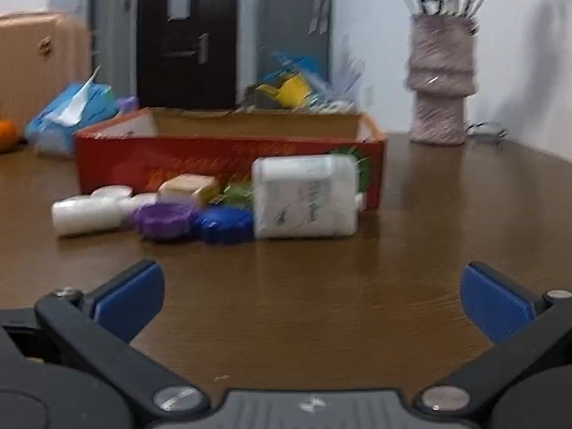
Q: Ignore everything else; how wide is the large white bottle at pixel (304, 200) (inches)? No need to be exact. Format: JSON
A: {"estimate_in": 3}
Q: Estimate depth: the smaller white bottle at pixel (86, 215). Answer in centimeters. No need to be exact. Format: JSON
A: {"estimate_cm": 36}
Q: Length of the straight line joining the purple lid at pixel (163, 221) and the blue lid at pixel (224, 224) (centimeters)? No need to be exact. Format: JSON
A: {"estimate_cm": 5}
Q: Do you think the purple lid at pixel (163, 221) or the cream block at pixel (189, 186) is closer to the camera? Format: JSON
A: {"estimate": "purple lid"}
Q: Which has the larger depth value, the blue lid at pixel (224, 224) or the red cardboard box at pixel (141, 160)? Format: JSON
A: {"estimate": "red cardboard box"}
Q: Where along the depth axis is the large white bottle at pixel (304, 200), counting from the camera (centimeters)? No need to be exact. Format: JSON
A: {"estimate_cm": 37}
